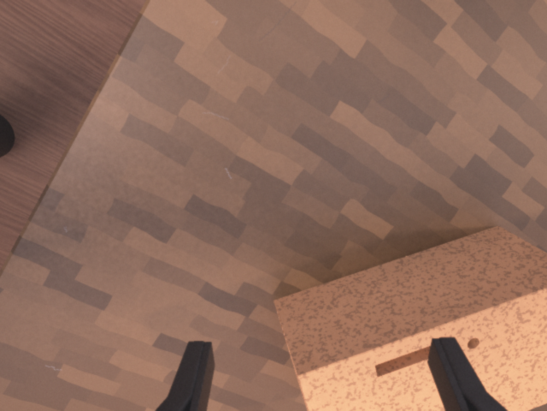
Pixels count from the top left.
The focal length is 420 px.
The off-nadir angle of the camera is 22 deg.
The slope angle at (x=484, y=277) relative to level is 90 deg.
